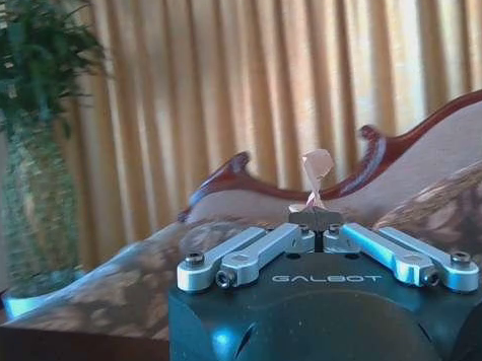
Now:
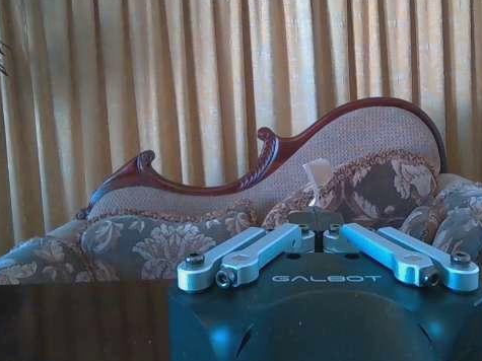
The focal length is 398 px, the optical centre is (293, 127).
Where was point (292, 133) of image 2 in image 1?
[399, 131]
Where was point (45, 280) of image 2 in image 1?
[146, 289]
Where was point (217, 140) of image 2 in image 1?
[314, 138]
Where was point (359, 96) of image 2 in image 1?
[477, 85]
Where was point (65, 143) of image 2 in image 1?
[167, 143]
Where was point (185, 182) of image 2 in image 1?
[281, 185]
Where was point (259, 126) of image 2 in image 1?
[361, 124]
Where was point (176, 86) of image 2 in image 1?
[270, 82]
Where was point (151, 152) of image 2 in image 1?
[246, 154]
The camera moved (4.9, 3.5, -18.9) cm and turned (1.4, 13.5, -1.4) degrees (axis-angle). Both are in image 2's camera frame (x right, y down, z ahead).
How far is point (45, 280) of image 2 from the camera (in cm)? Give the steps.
Same point in image 1: (146, 289)
Lens distortion: small
Corrected for the turn = (146, 289) rotated by (-1.4, -13.5, 1.4) degrees = (19, 317)
Disparity in y = 317 - 280 = 37 px
Pixels from centre = 317 - 127 = 190 px
Depth = (focal length × move down - pixels from centre × move ahead) / disparity = (398 × 3.5 - 190 × (-18.9)) / 37 = (1393 - (-3591)) / 37 = 4984 / 37 = 134.7 cm
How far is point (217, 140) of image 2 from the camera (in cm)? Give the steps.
Same point in image 1: (314, 138)
Lens distortion: small
Corrected for the turn = (314, 138) rotated by (-1.4, -13.5, 1.4) degrees = (219, 147)
Disparity in y = 147 - 140 = 7 px, too small to triangulate
Estimated depth ≈ 234.6 cm
